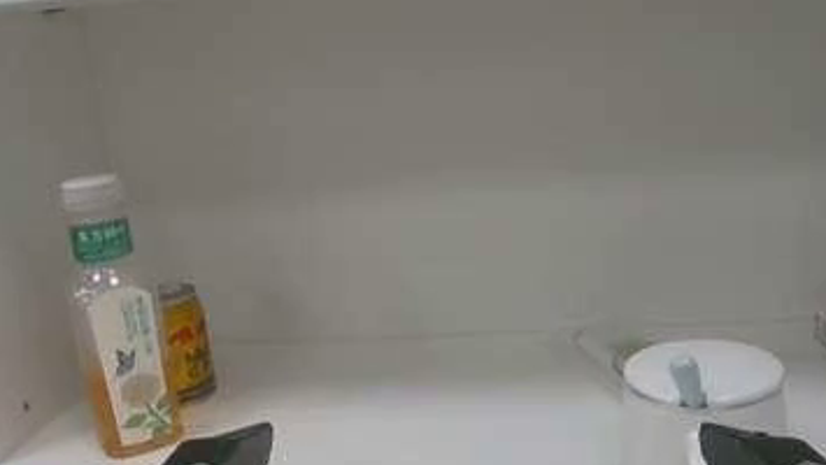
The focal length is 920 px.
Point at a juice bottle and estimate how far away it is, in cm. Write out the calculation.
Location: (115, 310)
Endpoints: (88, 176), (142, 452)
Apparent span = √((142 - 88)² + (452 - 176)²) = 281 px
Actual span ≈ 20.5 cm
Distance = focal length · actual span / apparent span = 920 · 20.5 / 281 = 67.1 cm
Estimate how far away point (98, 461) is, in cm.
66.7
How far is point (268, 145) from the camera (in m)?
0.83
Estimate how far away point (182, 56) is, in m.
0.82
